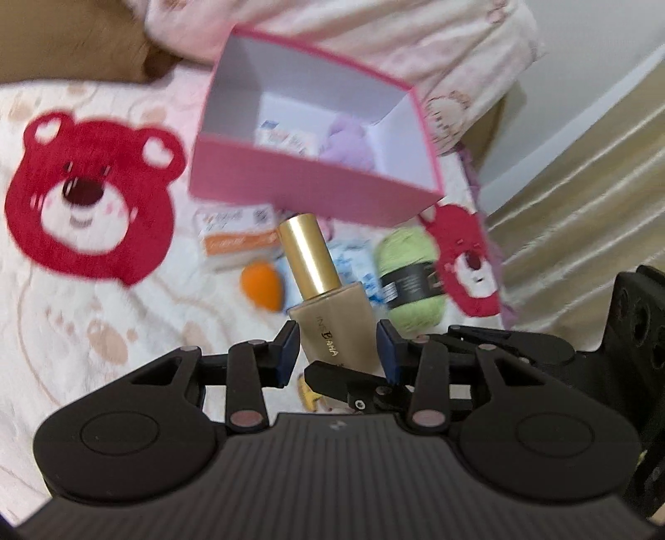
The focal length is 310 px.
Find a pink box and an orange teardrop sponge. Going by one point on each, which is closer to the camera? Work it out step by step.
Pink box: at (282, 81), depth ≈ 37.9 cm
Orange teardrop sponge: at (262, 285), depth ≈ 29.0 cm
Depths: 29.0 < 37.9
Closer: orange teardrop sponge
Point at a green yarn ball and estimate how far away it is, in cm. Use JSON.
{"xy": [405, 246], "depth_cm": 34.7}
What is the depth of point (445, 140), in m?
0.510
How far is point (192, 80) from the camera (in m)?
0.351
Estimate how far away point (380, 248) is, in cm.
36.9
